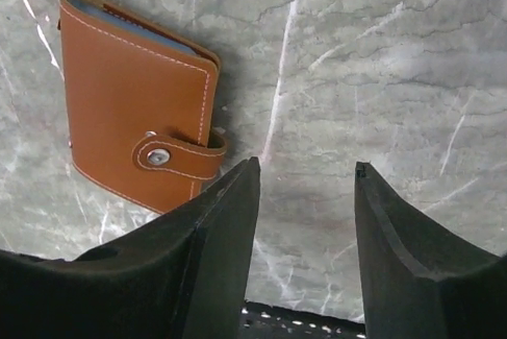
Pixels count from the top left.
<question>For the card holder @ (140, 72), what's the left/right correction for the gripper (m)?</question>
<answer>left 0.070 m</answer>
<question>Estimate the distance between the camera and the card holder. Measure in m.</question>
<answer>approximately 0.187 m</answer>
